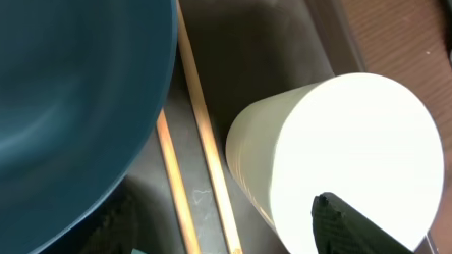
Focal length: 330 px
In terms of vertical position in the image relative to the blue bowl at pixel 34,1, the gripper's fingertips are further down.
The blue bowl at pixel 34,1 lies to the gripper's left.
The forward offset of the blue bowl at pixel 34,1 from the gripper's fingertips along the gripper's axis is 0.098 m.
